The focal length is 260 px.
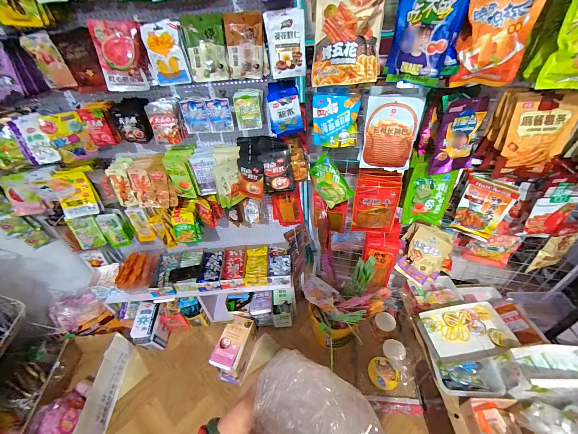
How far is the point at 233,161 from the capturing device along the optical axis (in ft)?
3.230

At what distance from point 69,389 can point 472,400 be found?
166.6cm

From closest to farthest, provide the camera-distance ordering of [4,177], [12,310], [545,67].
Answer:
[545,67]
[4,177]
[12,310]

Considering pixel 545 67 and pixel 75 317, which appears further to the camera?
pixel 75 317

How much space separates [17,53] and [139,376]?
1.373 meters

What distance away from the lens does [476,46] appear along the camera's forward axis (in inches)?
24.81

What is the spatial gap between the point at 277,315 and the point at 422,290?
28.57 inches

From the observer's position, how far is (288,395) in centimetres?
28.5

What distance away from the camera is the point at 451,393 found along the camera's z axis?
0.849 m

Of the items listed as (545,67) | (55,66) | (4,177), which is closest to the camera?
(545,67)

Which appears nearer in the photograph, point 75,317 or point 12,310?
point 12,310

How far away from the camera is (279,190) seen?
3.193ft

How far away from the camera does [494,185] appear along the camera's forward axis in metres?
0.840

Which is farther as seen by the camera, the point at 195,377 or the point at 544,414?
the point at 195,377

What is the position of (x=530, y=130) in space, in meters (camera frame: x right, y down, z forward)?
(0.687, -0.245, 0.733)

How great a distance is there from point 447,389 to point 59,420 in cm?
152.1

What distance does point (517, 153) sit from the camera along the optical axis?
75.9 centimetres

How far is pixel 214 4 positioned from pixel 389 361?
1551mm

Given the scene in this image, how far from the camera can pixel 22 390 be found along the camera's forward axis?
1064mm

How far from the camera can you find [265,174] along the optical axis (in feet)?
3.075

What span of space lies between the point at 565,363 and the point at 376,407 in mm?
686

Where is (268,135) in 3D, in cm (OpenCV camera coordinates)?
(-8.4, -33.2, 104.7)

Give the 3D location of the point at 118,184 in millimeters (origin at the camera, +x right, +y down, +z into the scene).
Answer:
(-669, -127, 1013)
